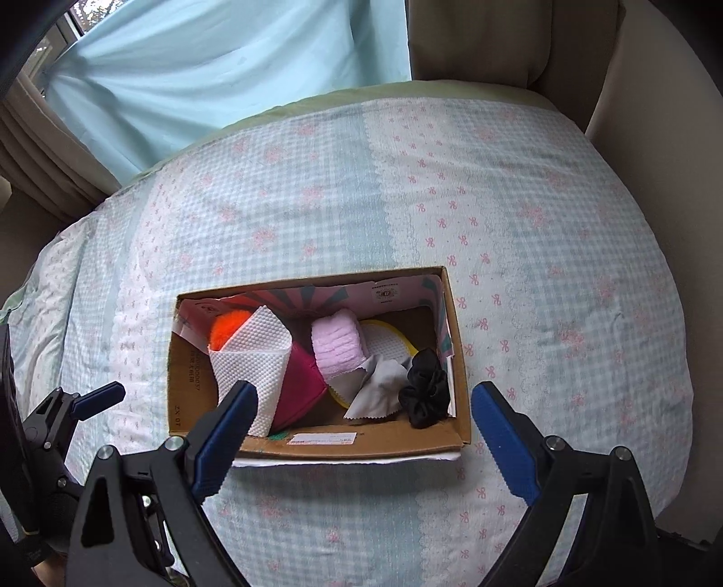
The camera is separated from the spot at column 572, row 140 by 38.5 cm.
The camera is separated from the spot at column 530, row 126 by 40.9 cm.
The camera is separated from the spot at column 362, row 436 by 25.2 cm.
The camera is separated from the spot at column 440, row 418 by 25.5 cm.
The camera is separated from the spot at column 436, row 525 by 24.6 cm.
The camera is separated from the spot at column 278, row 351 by 25.8 cm.
